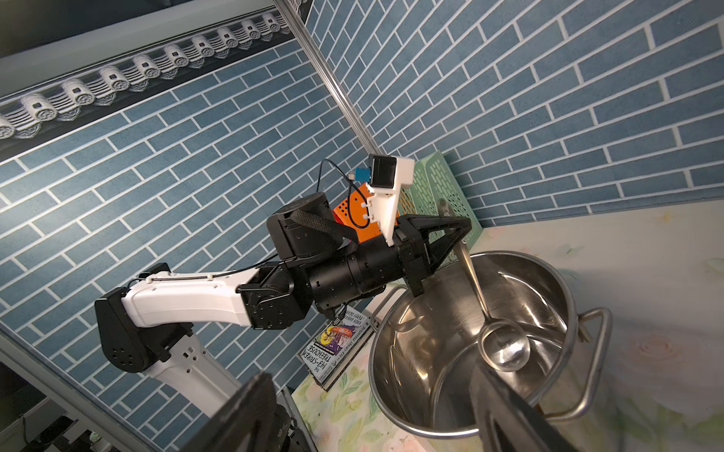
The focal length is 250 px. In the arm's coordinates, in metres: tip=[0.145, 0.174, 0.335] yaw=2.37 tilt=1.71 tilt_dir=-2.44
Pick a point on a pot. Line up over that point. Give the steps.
Pot: pixel (395, 376)
Spot straight below the gripper: below the picture
Offset right in the picture ≈ -0.087 m
Offset up in the picture ≈ 0.224 m
Picture right, in the arm's axes = (cos(yaw), sin(yaw)) = (cos(2.37), sin(2.37)) = (-0.717, 0.697)
Picture up, in the arm's axes = (-sin(yaw), cos(yaw)) = (-0.697, -0.717)
Move = offset right × picture right + offset up × picture up = -0.087 × (-0.717, 0.697) + 0.224 × (-0.697, -0.717) = (-0.094, -0.221) m
Goal = tip + move = (0.145, 0.174) + (-0.094, -0.221) = (0.051, -0.047) m
Length of the move = √((-0.094)² + (-0.221)²) = 0.240 m
Already lined up (within 0.02 m)? 0.240 ≥ 0.02, so no
